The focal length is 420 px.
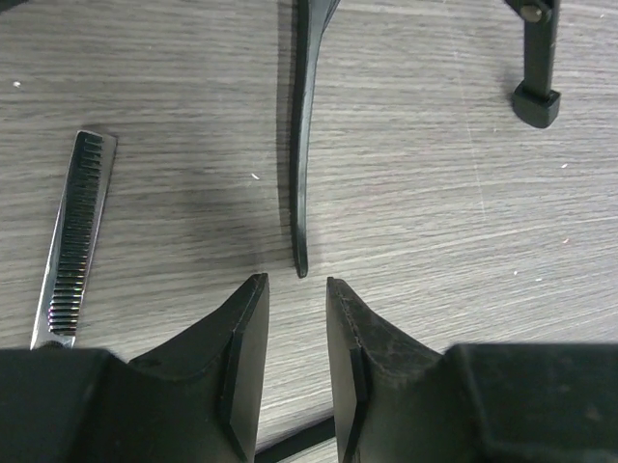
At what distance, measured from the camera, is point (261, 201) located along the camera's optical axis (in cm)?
14.4

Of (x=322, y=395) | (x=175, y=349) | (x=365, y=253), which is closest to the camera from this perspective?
(x=175, y=349)

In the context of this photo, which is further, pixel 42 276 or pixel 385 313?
pixel 385 313

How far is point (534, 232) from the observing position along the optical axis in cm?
21.1

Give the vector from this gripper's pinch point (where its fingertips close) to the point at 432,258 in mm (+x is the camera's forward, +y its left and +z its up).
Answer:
(39, -61, 7)

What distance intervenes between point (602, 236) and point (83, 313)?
262mm

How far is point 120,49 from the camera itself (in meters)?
0.111

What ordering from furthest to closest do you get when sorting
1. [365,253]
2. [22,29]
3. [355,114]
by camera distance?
[365,253]
[355,114]
[22,29]

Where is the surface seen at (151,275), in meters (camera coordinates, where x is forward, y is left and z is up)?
(0.138, 0.053, -0.015)

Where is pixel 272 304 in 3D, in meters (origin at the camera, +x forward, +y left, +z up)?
(0.162, 0.014, -0.028)

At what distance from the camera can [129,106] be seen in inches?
4.59

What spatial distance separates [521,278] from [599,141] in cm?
7.7

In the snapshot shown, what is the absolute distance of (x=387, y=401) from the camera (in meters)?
0.048

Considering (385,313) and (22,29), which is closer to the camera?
(22,29)

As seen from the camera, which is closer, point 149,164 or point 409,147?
point 149,164

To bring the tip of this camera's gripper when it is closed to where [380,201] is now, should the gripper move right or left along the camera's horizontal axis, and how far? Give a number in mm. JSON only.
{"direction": "right", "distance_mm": 34}

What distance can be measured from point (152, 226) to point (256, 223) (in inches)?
1.37

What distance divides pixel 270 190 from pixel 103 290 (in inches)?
2.51

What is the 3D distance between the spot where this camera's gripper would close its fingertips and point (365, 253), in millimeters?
38

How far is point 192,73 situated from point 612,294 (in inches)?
11.22

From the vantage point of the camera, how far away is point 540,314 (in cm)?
24.2

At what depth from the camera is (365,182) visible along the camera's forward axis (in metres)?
0.159

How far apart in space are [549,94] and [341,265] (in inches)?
3.96

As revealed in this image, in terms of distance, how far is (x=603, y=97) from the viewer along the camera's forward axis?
0.194 meters

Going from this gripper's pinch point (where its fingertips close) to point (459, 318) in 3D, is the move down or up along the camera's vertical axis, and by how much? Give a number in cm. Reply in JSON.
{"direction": "down", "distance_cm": 2.6}

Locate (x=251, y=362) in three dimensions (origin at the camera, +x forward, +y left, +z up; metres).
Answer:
(0.100, 0.014, -0.031)

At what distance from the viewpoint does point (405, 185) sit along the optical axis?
0.167 m
